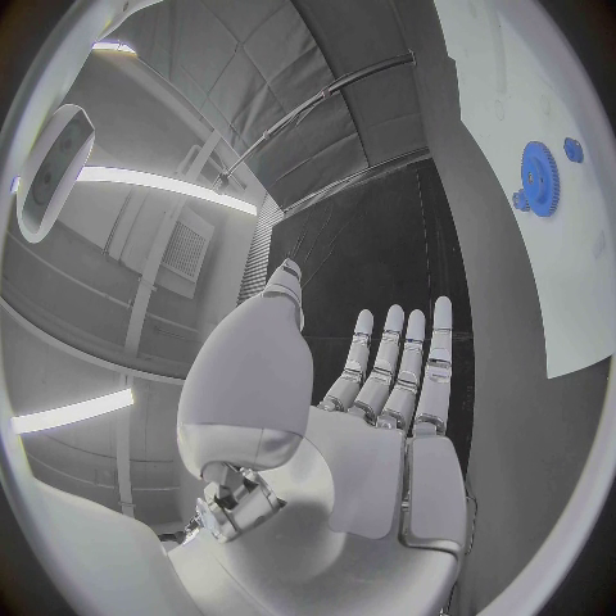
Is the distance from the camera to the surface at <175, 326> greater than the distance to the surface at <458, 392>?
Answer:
Yes
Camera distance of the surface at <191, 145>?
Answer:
Roughly 1.56m
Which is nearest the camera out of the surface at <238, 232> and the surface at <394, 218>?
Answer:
The surface at <394, 218>
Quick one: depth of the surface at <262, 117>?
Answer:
Roughly 0.84m
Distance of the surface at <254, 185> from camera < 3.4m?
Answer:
Yes
